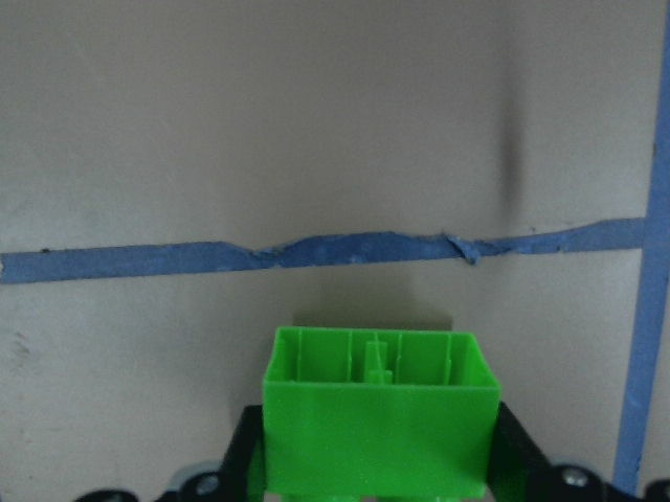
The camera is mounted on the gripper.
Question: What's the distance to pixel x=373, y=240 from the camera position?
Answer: 155 mm from the camera.

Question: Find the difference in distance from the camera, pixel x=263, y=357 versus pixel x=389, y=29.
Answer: Close to 29 mm.

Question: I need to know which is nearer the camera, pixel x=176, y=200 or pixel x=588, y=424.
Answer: Pixel x=176, y=200 is closer to the camera.

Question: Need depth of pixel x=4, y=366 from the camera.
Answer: 167 mm.

